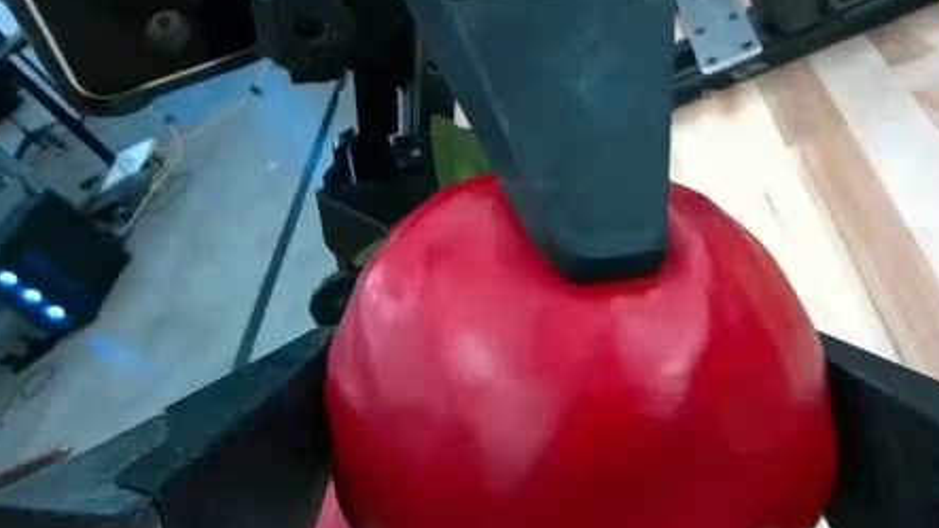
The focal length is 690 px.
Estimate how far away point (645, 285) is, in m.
0.07
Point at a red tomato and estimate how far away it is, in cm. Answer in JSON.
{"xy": [583, 461], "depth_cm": 7.1}
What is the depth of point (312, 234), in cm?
252.6
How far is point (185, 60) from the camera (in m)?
0.15
